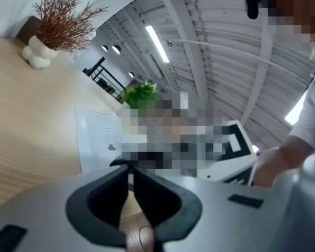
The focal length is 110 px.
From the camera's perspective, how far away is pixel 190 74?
11.695ft

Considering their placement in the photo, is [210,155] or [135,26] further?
[135,26]

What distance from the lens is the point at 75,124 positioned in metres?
0.22

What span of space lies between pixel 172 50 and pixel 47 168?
3990 mm

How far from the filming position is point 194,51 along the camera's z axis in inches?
88.00

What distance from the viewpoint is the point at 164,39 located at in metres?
2.82

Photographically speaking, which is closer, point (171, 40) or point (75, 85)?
point (75, 85)

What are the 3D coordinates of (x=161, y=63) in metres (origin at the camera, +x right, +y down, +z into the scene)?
(0.241, -2.525, 4.004)

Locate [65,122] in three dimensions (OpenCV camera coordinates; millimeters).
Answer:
(-208, -4, 192)

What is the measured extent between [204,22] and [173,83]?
3.35m

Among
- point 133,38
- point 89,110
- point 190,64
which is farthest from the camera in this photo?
point 133,38

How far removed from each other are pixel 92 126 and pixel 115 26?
18.543 feet

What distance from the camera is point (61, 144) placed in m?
0.14

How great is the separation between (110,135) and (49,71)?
1.172ft

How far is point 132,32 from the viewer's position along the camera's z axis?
3.56 metres

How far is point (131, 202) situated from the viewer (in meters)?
0.20

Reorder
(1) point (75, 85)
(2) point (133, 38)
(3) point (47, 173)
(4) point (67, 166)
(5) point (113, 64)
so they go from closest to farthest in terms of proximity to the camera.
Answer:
(3) point (47, 173), (4) point (67, 166), (1) point (75, 85), (2) point (133, 38), (5) point (113, 64)

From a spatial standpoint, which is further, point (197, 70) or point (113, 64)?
point (113, 64)

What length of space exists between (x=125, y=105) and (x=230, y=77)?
2.88m

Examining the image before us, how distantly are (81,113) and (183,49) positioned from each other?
3.40 metres

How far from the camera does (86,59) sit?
3.96 m

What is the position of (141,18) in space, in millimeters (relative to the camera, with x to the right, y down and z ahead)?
(-333, -3412, 2454)

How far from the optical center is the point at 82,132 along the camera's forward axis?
221 millimetres
